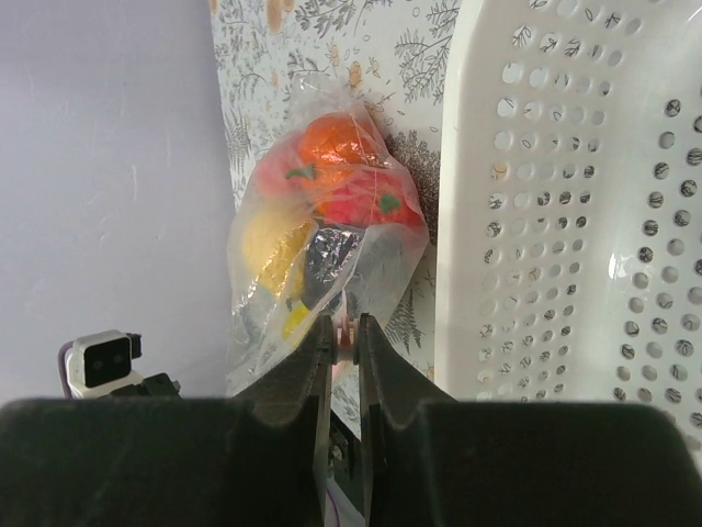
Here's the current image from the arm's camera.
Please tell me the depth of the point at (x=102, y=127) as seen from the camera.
635 mm
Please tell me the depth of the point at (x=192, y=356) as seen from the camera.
811 mm
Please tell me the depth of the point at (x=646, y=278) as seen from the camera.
187 mm
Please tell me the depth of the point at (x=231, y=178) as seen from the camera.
715 mm
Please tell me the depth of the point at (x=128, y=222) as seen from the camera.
690 mm
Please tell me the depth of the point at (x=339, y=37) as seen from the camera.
357 mm
